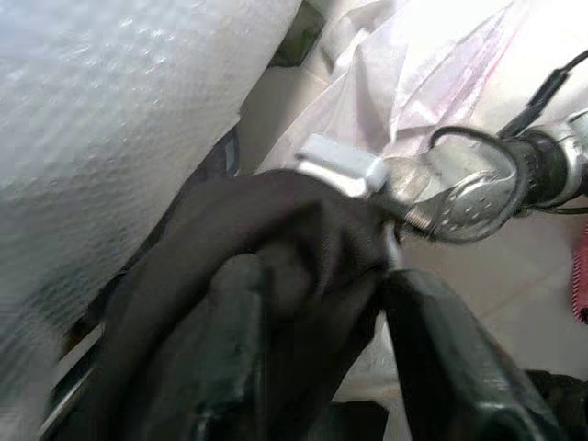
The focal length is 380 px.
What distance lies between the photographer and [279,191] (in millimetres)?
116

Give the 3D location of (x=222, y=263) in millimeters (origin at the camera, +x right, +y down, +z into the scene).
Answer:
(-20, 11, 101)

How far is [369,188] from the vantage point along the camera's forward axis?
0.615 feet

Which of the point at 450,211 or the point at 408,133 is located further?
the point at 408,133

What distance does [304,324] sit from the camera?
10.2 cm

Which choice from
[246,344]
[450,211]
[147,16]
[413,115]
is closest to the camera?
[246,344]

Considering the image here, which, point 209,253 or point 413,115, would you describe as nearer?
point 209,253

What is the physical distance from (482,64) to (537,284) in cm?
31.7

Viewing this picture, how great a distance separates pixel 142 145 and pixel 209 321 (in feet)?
0.497

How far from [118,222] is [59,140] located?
0.289 ft

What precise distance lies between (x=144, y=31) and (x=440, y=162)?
0.174m

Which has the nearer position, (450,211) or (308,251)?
(308,251)

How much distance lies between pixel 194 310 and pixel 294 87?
1.583ft

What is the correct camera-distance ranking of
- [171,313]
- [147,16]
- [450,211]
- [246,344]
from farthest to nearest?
[450,211]
[147,16]
[171,313]
[246,344]

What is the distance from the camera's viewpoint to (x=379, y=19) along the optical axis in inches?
16.31

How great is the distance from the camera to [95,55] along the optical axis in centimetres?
14.0

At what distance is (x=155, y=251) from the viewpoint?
11.4 centimetres

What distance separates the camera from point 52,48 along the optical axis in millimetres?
126

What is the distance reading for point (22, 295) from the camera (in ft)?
0.636

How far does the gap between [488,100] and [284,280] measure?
40.5cm

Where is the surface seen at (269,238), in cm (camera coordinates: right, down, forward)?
(-0.8, 0.5, 10.8)

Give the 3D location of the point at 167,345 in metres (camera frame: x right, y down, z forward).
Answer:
(-0.032, 0.031, 0.094)

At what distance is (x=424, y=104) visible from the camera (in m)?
0.369
